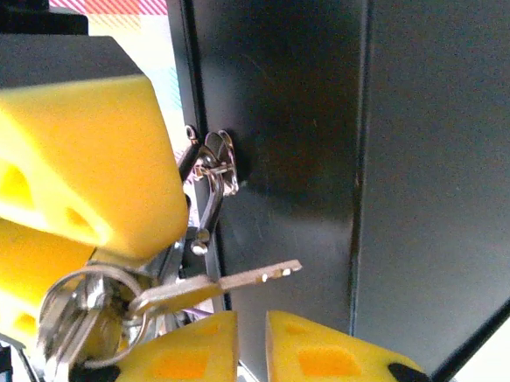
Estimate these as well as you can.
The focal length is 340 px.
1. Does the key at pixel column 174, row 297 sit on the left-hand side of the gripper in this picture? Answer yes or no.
yes
